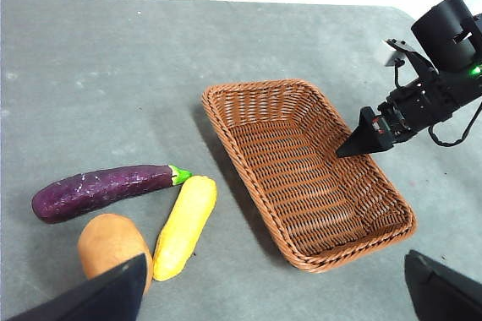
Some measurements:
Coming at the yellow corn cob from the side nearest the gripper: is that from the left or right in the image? right
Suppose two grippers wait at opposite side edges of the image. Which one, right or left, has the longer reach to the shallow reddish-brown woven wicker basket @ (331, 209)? left
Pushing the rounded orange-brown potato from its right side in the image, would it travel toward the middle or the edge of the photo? the edge
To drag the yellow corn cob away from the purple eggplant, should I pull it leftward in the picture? no
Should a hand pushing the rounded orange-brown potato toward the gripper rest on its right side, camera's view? no
